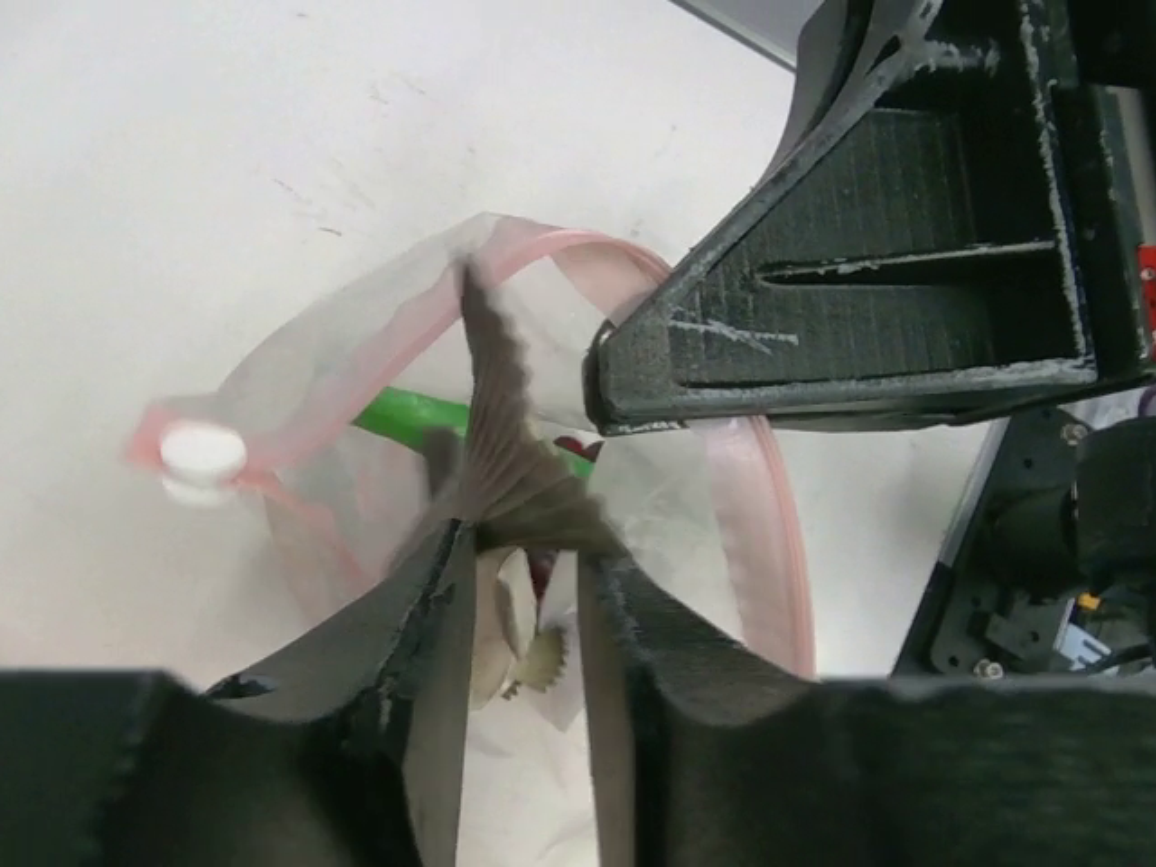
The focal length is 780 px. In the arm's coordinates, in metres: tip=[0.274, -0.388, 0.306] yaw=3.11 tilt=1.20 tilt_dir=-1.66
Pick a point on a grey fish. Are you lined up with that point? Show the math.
Grey fish: at (510, 506)
Spot straight below the gripper: (523, 544)
Offset right in the picture ≈ -0.004 m
Offset up in the picture ≈ 0.005 m
Picture right, in the arm's axes = (cos(yaw), sin(yaw)) = (cos(3.11), sin(3.11)) = (-1.000, 0.032)
Picture up, in the arm's axes = (-sin(yaw), cos(yaw)) = (-0.032, -1.000)
Move = offset right · picture right + offset up · picture up = -0.004 · (-1.000, 0.032) + 0.005 · (-0.032, -1.000) = (0.004, -0.005) m
Target = tip + move = (0.274, -0.388) + (0.004, -0.005) = (0.278, -0.393) m
Length of the move = √(0.004² + (-0.005)²) = 0.006 m
Lined up (within 0.02 m)? 0.006 < 0.02, so yes
